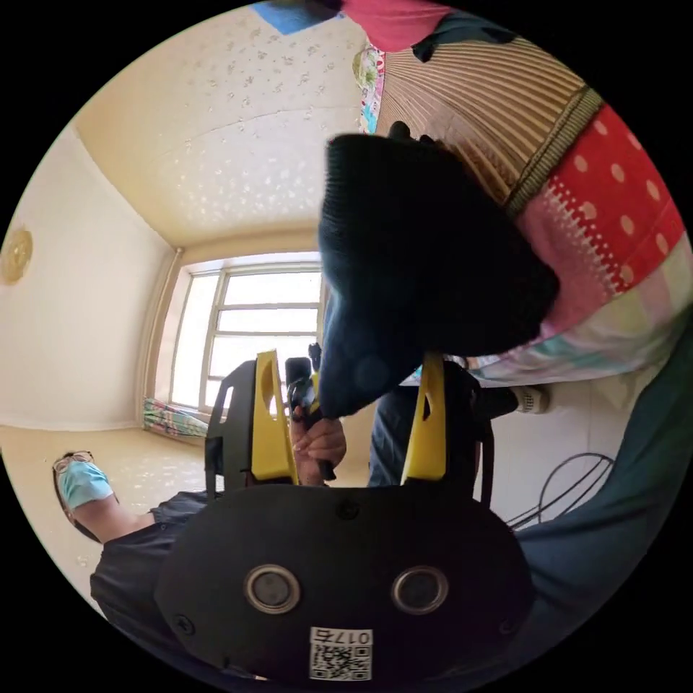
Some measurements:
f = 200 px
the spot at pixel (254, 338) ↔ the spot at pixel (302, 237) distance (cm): 150
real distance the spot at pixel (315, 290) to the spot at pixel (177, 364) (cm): 235
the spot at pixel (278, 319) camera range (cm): 260
